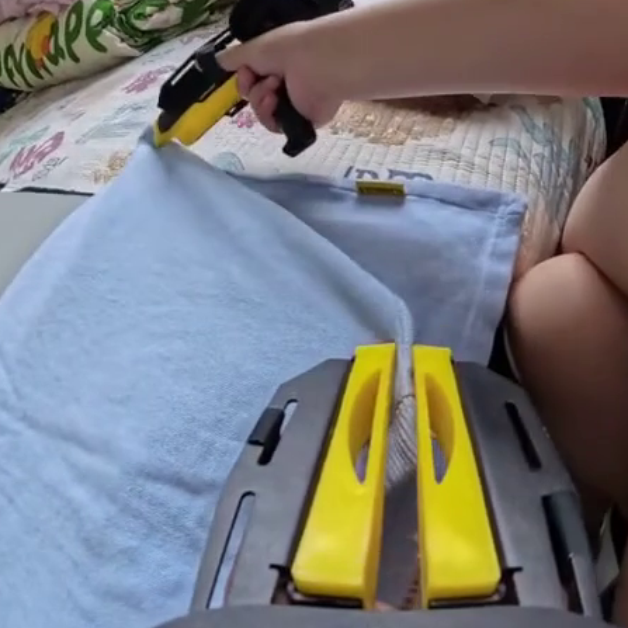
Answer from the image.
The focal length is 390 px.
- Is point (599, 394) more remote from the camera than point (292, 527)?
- yes
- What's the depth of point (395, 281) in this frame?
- 27.6 centimeters
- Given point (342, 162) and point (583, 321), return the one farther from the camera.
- point (342, 162)
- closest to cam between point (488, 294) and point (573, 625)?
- point (573, 625)
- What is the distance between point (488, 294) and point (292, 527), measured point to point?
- 24.1 centimeters
